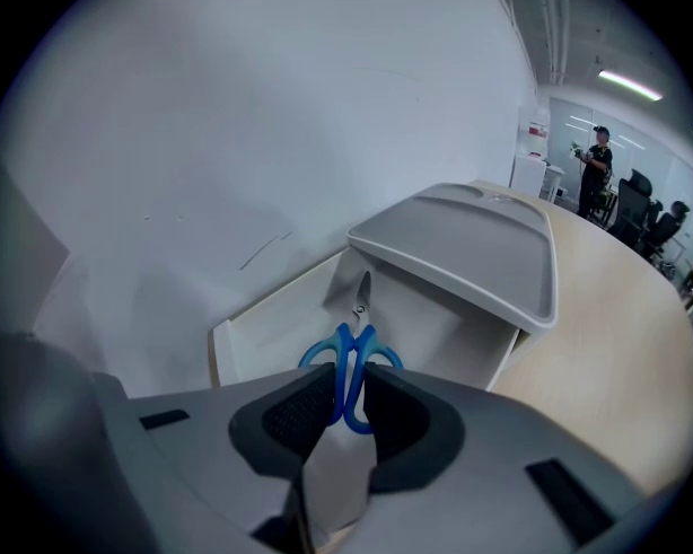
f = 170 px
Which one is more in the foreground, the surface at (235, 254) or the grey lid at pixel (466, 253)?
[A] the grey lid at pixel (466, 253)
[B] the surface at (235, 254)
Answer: A
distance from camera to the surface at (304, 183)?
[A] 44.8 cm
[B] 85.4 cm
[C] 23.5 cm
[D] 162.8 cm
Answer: C
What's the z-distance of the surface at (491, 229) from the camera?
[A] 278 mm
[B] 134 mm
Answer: B
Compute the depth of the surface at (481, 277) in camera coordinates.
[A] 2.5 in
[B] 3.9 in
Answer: B
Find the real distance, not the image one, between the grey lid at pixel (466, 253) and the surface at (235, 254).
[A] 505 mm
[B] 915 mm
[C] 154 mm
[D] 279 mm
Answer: D
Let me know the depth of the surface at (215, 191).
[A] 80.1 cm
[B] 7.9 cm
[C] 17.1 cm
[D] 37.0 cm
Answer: C
